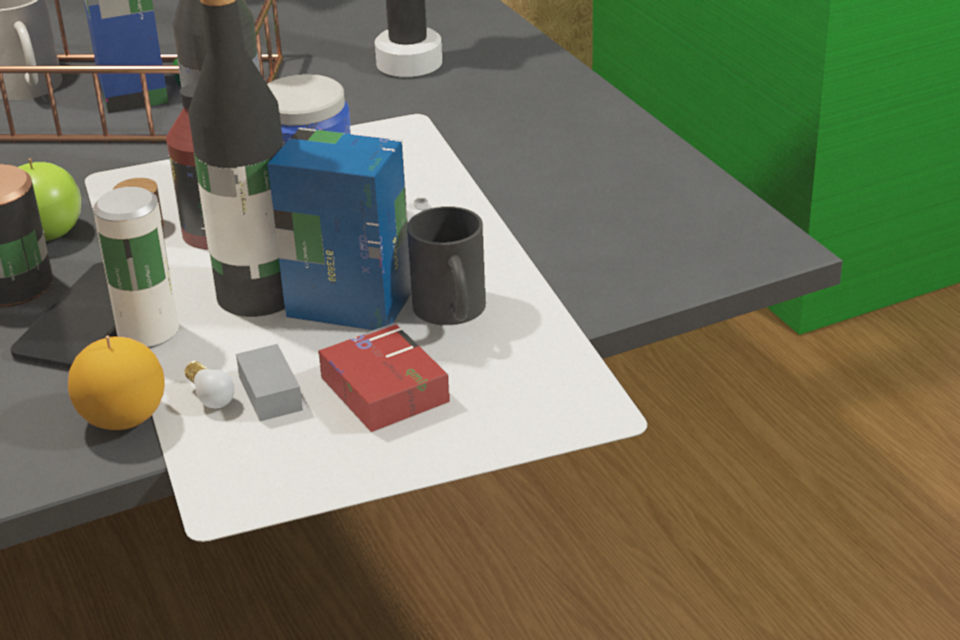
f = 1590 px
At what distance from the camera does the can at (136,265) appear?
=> 1.33 m
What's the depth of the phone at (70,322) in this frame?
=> 1.40 m
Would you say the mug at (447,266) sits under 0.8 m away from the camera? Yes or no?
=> No
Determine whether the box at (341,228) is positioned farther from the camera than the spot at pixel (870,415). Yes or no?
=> No
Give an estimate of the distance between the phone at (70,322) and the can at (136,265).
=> 0.11 m
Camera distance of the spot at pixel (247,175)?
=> 1.33 m
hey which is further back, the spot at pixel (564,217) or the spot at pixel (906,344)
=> The spot at pixel (906,344)
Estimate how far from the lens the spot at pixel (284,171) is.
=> 1.32 m
